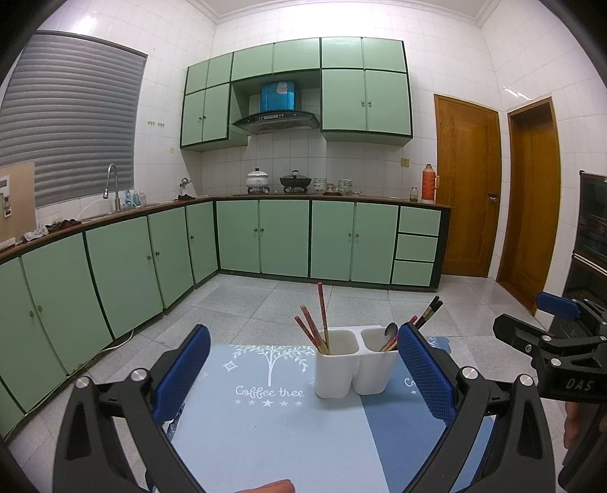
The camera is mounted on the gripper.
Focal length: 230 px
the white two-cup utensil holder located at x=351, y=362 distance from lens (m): 0.35
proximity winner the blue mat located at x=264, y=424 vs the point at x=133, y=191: blue mat located at x=264, y=424
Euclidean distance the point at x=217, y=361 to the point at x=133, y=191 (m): 1.94
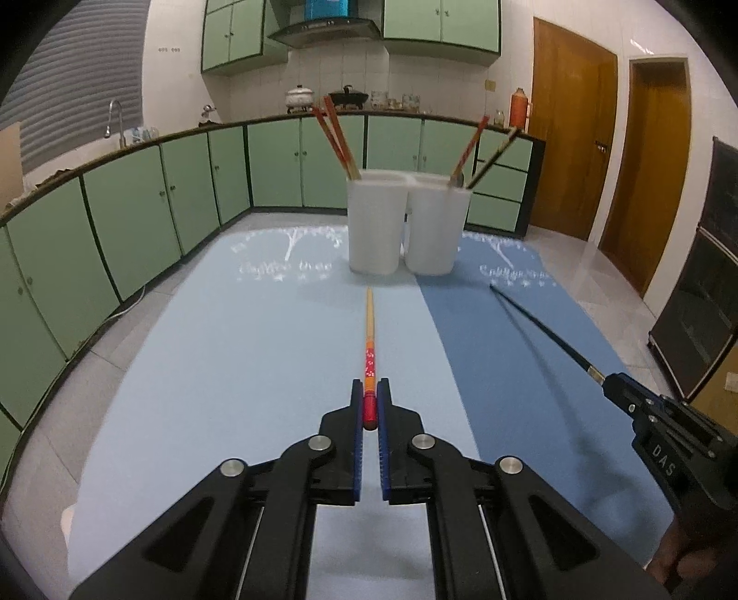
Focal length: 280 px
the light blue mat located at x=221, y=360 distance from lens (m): 0.24
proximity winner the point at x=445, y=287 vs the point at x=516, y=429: point at x=516, y=429
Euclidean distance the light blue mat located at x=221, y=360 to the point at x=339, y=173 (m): 1.88
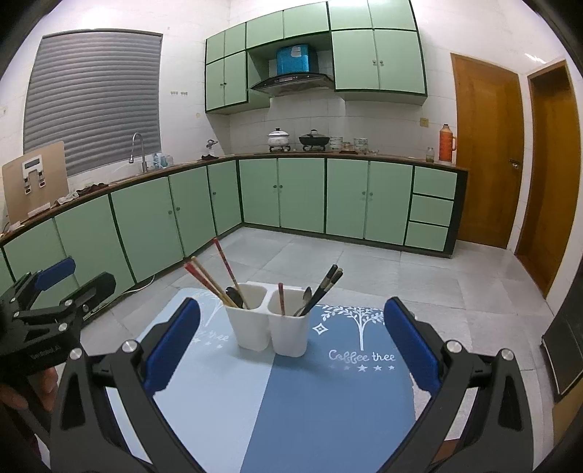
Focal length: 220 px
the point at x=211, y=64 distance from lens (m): 1.90
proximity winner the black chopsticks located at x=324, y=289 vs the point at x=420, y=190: black chopsticks located at x=324, y=289
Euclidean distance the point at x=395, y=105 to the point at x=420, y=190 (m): 0.97
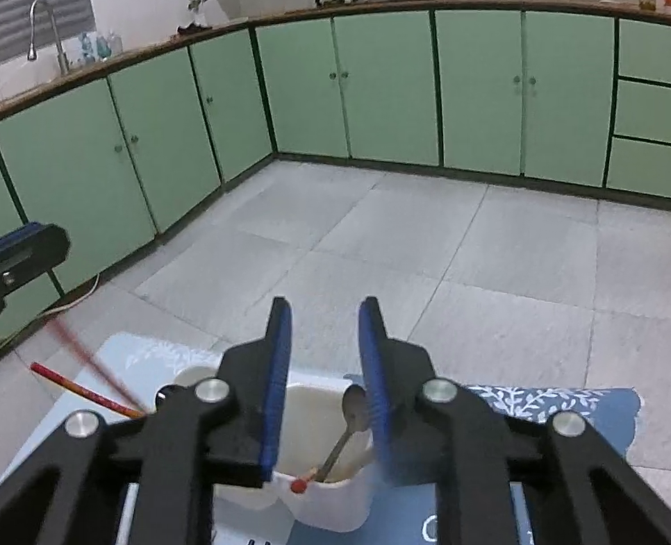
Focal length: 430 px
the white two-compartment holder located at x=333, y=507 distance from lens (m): 0.26
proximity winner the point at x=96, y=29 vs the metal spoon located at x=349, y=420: metal spoon located at x=349, y=420
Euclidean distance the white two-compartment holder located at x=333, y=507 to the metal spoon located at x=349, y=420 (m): 0.07
